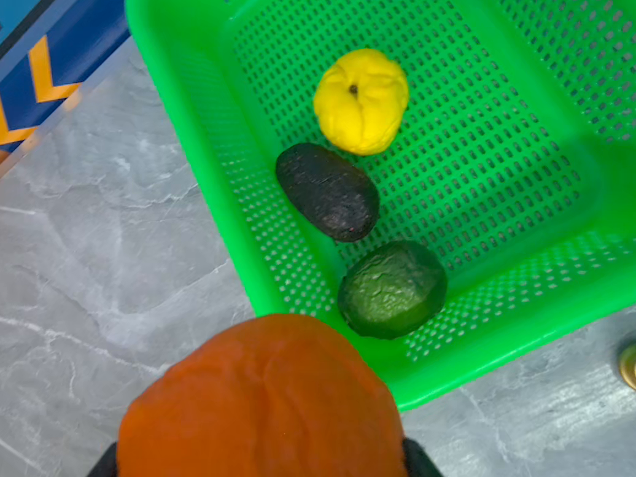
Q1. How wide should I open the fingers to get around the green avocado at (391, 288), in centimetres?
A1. 7.2

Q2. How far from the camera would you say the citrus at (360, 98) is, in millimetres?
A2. 282

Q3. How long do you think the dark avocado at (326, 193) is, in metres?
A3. 0.086

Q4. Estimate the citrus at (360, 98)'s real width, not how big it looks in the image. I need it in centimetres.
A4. 6.2

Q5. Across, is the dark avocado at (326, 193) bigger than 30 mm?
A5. Yes.

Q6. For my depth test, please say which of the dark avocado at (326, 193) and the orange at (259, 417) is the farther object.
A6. dark avocado

